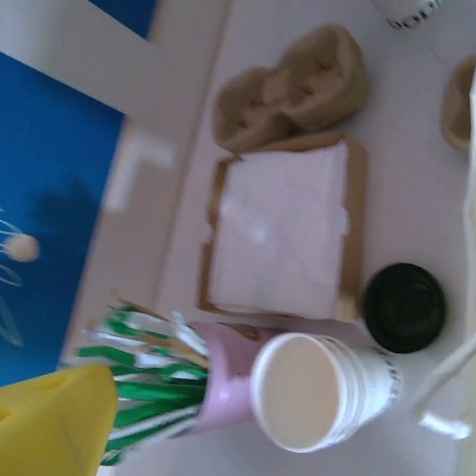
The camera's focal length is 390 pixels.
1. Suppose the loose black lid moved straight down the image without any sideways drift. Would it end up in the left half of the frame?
no
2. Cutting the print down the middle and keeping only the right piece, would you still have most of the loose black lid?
yes
